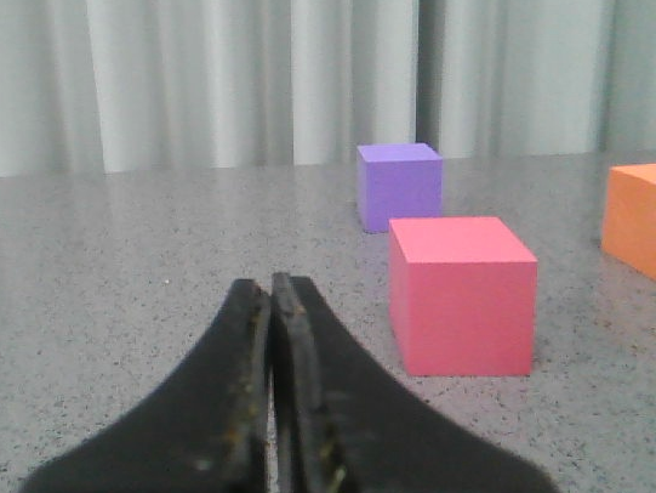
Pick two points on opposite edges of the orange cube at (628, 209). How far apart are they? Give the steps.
True size ~ 6.7 cm
Endpoints: (628, 165), (628, 265)
Size in pixels = 265 - 165 = 100 px
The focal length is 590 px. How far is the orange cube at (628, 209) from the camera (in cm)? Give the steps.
Distance from the camera = focal length * true size / size in pixels = 590 * 6.7 / 100 = 39.5 cm
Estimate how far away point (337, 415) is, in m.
0.07
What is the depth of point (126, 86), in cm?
70.2
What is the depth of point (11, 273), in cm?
44.1
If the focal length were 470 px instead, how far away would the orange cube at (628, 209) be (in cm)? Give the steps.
Distance from the camera = focal length * true size / size in pixels = 470 * 6.7 / 100 = 31.5 cm
